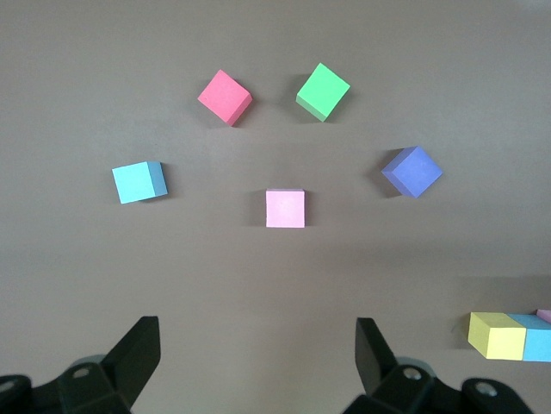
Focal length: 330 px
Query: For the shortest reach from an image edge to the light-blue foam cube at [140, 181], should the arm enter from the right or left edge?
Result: Left
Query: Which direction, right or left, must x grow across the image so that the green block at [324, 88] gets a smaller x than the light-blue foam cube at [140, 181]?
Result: Left
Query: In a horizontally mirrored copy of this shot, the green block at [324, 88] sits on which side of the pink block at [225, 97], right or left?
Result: Left
